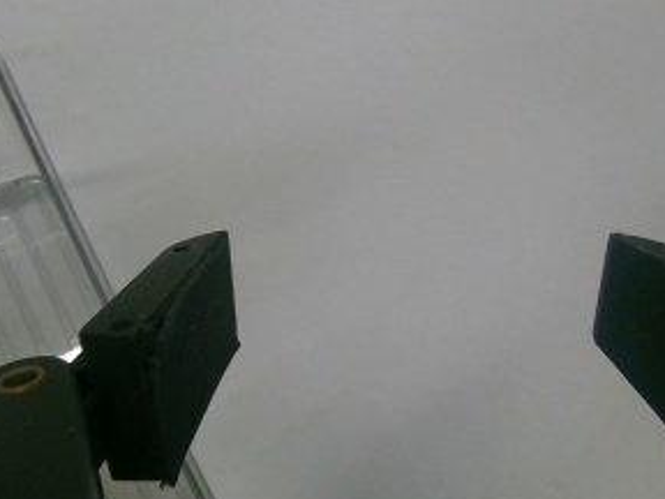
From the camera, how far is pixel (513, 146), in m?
0.273 m

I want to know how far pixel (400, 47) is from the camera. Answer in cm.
27.7 cm

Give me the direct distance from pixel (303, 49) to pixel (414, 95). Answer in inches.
2.5 in

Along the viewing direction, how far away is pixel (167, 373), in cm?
7.3 cm

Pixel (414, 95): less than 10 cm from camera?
Nope

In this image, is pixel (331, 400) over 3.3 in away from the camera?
Yep

